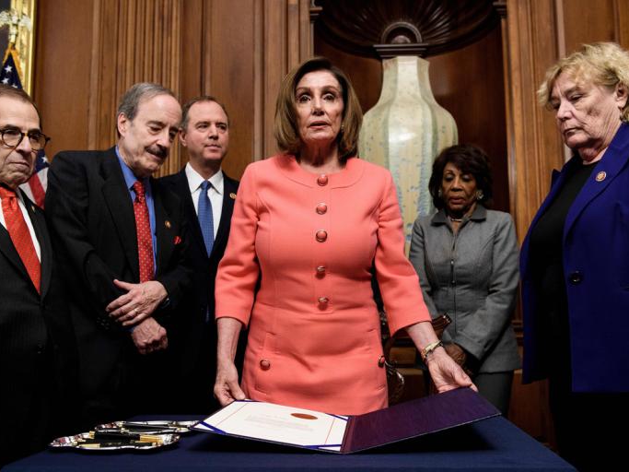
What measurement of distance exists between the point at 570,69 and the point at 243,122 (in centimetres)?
224

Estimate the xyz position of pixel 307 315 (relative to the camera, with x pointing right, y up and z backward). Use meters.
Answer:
(-0.02, -0.20, -1.50)

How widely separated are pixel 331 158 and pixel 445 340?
4.41ft

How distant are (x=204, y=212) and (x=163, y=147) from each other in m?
0.51

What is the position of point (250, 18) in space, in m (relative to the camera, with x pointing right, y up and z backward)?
(-0.41, 1.39, -3.89)

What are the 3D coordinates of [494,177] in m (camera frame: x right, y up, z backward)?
(1.27, 0.41, -4.30)

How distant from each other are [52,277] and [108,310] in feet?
0.84

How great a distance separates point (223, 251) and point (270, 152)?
1302 mm

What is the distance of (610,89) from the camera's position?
192 cm

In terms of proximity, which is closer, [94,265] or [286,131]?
[286,131]

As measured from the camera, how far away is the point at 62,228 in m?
2.00

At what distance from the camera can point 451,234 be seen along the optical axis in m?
2.93

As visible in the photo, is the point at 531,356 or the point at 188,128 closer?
the point at 531,356

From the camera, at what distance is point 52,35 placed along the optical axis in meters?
3.85

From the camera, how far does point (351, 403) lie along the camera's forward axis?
1.46m

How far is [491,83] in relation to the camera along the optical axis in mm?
4399

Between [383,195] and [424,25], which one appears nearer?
[383,195]

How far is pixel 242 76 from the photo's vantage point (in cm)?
385

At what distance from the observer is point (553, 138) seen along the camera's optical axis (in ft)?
12.2

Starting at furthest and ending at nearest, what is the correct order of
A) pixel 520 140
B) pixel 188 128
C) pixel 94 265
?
pixel 520 140 → pixel 188 128 → pixel 94 265

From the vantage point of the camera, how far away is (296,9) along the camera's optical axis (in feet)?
12.7

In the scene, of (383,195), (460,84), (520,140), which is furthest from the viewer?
(460,84)

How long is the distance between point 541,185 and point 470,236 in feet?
3.46
